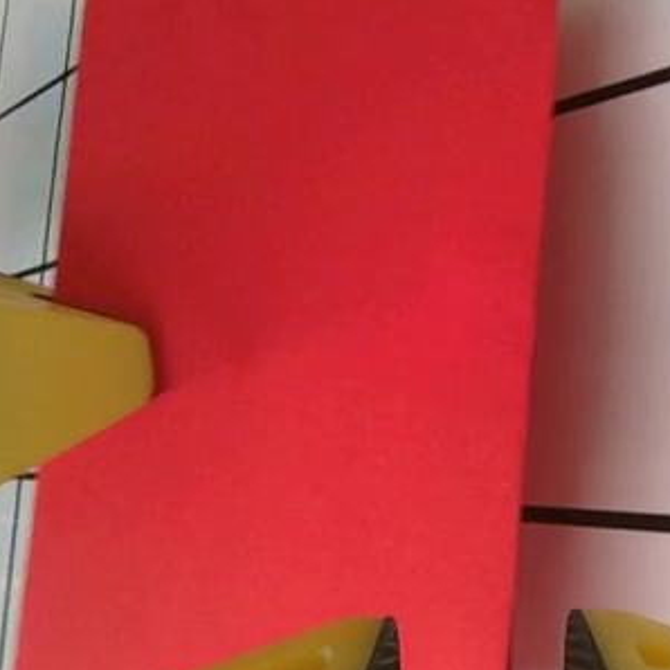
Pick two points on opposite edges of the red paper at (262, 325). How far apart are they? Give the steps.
True span ≈ 8.6 cm
Edge pixels: (86, 307), (529, 354)
Apparent span = sqrt((529 - 86)^2 + (354 - 307)^2) = 445 px
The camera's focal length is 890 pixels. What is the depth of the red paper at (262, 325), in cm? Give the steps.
Distance from the camera = focal length * true span / apparent span = 890 * 8.6 / 445 = 17.2 cm
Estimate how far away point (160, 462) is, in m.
0.17
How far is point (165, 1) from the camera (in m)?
0.17
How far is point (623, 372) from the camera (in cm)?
19.9
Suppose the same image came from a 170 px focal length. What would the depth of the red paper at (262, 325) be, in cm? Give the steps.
Distance from the camera = focal length * true span / apparent span = 170 * 8.6 / 445 = 3.3 cm
